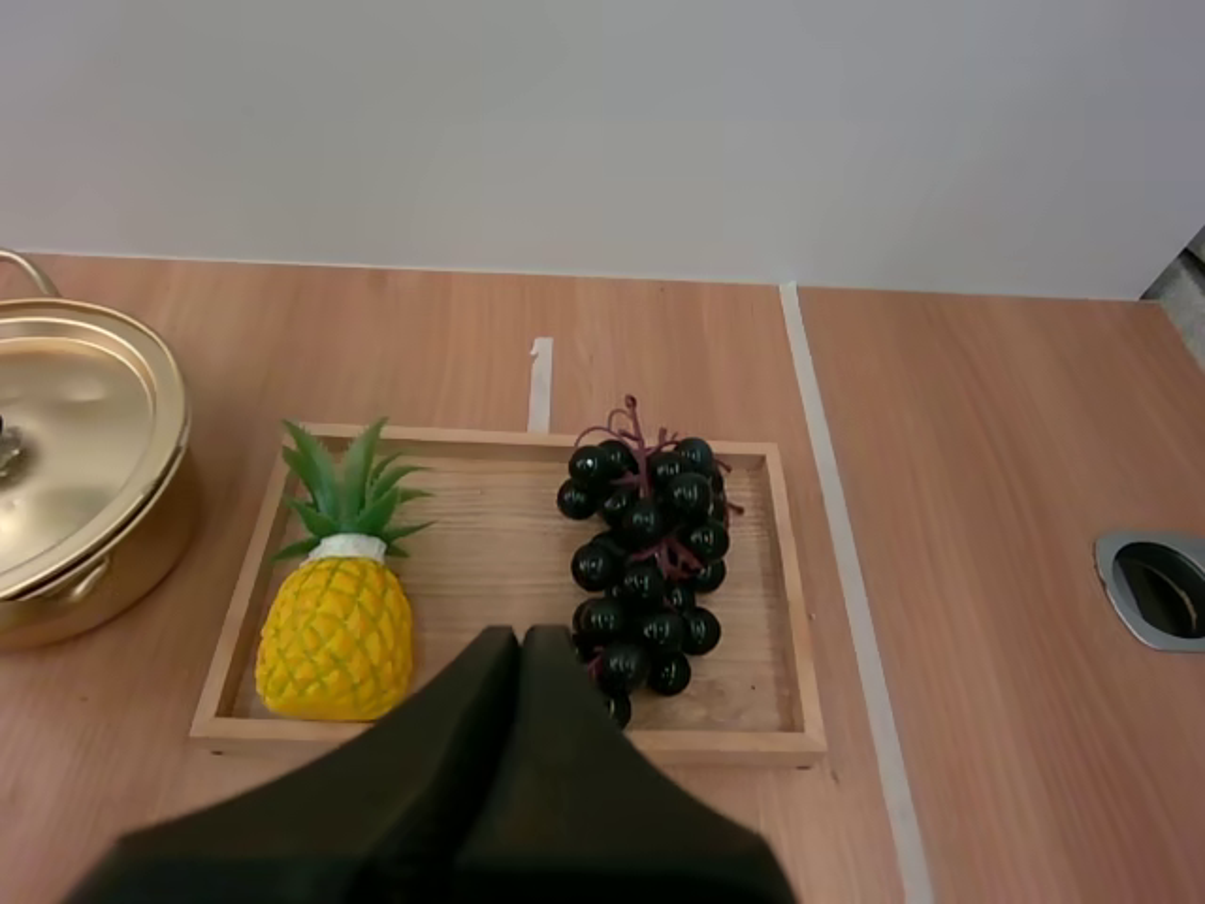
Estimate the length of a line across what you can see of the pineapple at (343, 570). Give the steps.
True size ≈ 12.3 cm
Edges: (328, 719), (357, 438)
Apparent size = sqrt((357 - 328)^2 + (719 - 438)^2) = 282 px
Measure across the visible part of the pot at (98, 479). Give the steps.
True size ≈ 15.1 cm
Edges: (98, 306), (98, 624)
Apparent size = 624 - 306 = 318 px
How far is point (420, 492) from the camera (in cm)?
36.0
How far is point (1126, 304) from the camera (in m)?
0.509
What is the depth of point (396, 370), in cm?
43.6
